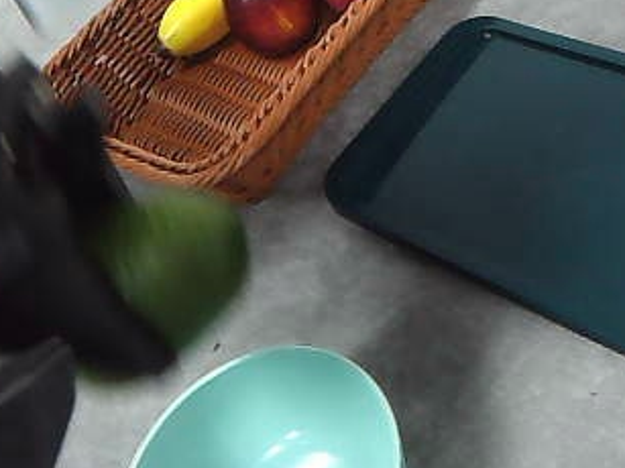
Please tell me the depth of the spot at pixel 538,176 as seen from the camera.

Somewhere near 18.6 inches.

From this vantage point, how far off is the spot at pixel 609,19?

Looks like 20.6 inches.

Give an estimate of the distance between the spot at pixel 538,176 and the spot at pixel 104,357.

I get 10.5 inches.

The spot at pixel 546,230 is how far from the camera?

Somewhere near 17.7 inches.

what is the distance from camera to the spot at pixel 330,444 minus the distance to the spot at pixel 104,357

It's 5.2 inches farther away.

